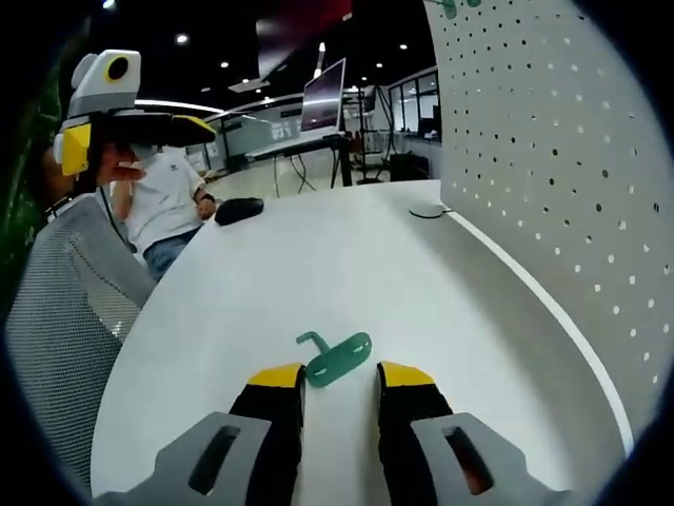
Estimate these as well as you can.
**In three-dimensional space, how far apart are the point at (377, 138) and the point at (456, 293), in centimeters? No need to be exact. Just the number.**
483

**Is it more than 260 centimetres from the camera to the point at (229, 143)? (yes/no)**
yes

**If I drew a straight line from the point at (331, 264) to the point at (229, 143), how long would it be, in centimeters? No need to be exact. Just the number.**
638

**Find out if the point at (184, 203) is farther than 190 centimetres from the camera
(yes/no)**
no

